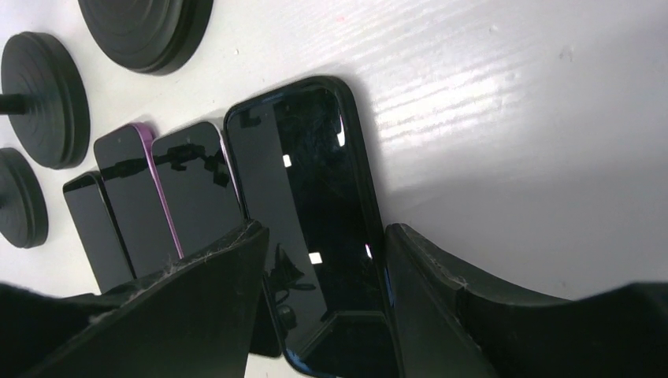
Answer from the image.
If this photo were mirrored horizontally, which would appear on the left, the dark phone @ (188, 155) or the black phone @ (293, 130)? Return JSON.
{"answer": "the black phone"}
A person stands in front of the camera, facing it. Which of their hands, left or right, is nearer to the dark phone @ (188, 155)? Return JSON.
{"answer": "right"}
